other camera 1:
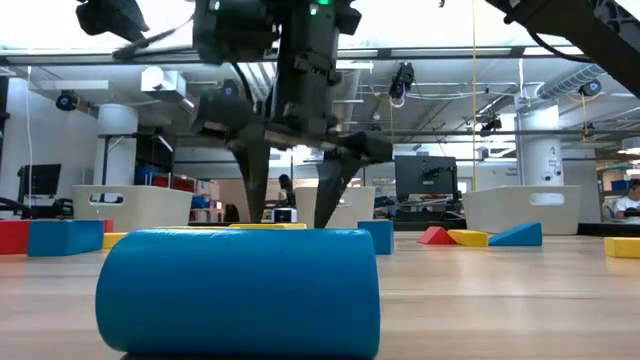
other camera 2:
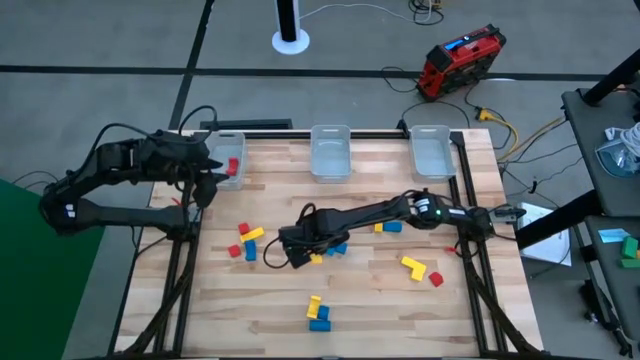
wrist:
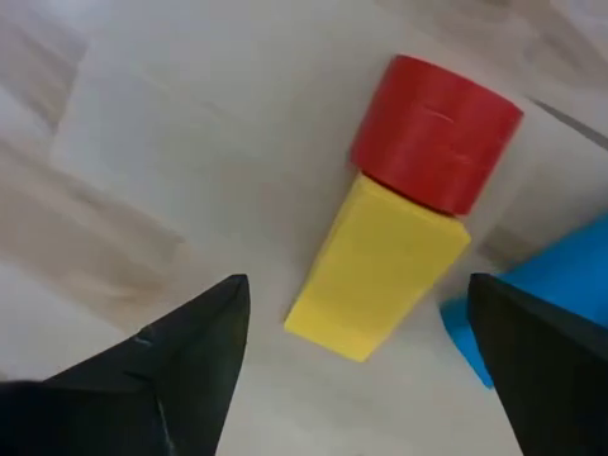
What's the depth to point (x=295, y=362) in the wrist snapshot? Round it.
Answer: Approx. 14 centimetres
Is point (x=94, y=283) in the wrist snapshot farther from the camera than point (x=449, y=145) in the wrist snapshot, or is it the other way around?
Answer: Point (x=94, y=283) in the wrist snapshot
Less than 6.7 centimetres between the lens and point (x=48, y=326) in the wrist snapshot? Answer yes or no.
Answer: No
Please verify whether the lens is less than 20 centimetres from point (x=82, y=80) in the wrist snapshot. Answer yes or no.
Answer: Yes
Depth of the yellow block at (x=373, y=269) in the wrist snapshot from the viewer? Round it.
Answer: Approx. 11 centimetres
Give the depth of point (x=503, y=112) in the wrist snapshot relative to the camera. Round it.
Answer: Approx. 9 centimetres
